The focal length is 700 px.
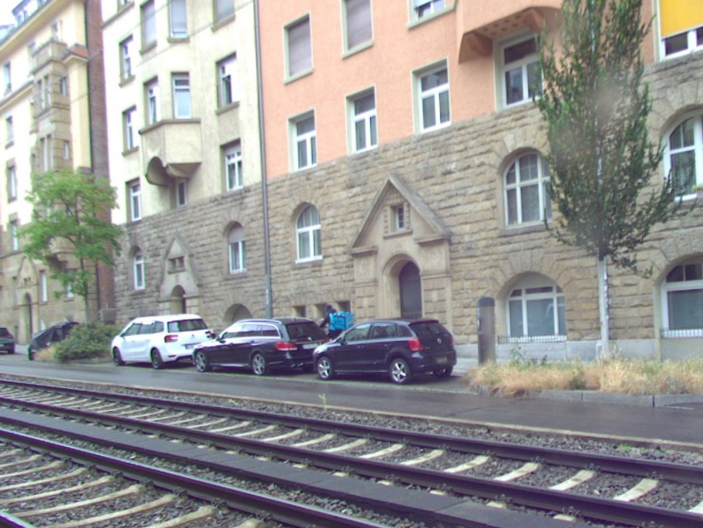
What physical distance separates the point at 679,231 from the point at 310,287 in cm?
1337

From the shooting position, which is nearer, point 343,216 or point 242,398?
point 242,398

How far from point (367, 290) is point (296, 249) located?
4547 mm

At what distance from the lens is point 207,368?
21063 millimetres

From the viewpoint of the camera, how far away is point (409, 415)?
10707mm

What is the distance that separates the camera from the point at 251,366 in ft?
62.9

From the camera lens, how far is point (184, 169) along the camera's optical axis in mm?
31078

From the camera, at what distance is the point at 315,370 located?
17363mm

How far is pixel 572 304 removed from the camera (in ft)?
56.4

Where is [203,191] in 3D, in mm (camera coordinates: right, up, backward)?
(-6028, 2875, -30535)

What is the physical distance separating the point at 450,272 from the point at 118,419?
34.2 ft

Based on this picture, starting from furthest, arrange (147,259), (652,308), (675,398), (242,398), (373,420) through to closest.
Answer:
(147,259) > (652,308) > (242,398) > (675,398) > (373,420)

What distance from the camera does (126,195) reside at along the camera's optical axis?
118 feet

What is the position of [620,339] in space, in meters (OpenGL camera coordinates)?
(6.46, -1.75, -16.10)

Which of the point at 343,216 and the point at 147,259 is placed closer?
the point at 343,216

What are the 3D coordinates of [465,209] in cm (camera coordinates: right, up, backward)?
(329, 152, -1986)

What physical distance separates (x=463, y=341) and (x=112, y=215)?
23.1m

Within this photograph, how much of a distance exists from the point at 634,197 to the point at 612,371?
3.29m

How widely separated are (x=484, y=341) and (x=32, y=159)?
36744 millimetres

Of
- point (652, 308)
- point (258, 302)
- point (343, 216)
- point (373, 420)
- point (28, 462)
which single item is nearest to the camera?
point (28, 462)

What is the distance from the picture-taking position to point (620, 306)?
53.0ft

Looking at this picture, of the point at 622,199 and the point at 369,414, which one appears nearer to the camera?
the point at 369,414

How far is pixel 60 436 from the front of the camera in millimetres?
10145
